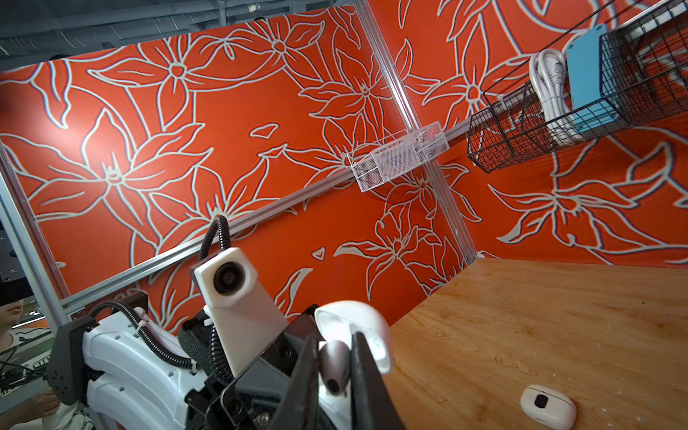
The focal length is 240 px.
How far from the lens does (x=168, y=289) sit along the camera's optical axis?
572 mm

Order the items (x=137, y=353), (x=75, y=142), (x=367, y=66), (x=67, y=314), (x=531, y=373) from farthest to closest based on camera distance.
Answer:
(x=367, y=66)
(x=75, y=142)
(x=67, y=314)
(x=531, y=373)
(x=137, y=353)

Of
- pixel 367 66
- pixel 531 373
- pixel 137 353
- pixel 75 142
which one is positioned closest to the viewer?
pixel 137 353

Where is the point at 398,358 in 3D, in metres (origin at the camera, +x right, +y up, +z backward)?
(0.142, -0.319, -0.544)

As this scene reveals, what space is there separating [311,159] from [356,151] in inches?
6.12

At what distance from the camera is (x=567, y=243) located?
58.6 centimetres

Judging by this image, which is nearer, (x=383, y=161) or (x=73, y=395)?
(x=73, y=395)

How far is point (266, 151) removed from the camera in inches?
27.18

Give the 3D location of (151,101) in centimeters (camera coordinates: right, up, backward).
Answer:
(-46.8, 25.2, -61.2)

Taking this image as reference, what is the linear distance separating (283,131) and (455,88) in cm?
50.5

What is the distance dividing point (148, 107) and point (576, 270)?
107.9cm

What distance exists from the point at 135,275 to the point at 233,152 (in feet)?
1.153

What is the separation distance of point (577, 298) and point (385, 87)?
744 mm

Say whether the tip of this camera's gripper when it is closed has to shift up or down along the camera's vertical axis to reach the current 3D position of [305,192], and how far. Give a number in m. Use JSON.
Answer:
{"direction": "up", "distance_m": 0.090}

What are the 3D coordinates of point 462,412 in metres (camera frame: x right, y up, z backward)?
(0.194, -0.295, -0.369)

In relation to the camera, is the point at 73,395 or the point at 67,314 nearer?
the point at 73,395

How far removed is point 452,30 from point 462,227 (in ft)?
1.831

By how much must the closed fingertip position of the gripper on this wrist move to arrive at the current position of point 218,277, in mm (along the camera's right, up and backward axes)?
(-80, 5, -71)

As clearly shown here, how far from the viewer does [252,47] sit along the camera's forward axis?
71.5 cm

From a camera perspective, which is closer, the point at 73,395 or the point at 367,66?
the point at 73,395

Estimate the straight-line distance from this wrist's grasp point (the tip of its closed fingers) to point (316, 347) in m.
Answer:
0.014

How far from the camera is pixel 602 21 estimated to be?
16.01 inches

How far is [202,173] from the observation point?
2.067ft

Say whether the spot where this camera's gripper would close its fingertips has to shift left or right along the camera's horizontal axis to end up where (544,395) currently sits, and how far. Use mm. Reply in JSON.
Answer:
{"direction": "right", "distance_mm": 277}

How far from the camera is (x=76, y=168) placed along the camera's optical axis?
54.7 centimetres

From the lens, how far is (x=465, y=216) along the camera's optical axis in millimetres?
827

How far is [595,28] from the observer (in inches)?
14.98
